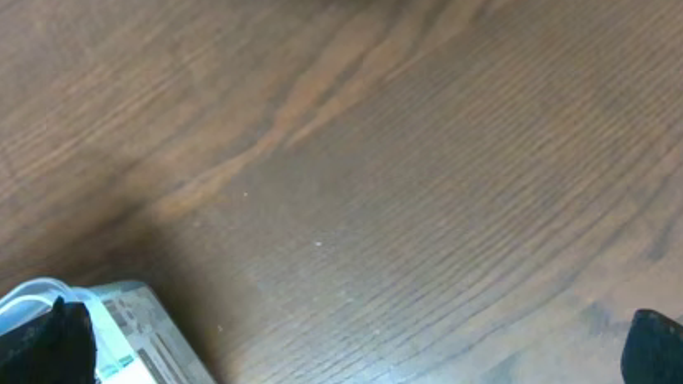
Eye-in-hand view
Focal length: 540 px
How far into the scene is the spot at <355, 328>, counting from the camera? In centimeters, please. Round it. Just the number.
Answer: 33
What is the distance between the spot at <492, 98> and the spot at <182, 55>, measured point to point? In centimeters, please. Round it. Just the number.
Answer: 20
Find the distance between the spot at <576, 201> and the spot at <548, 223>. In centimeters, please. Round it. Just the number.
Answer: 2
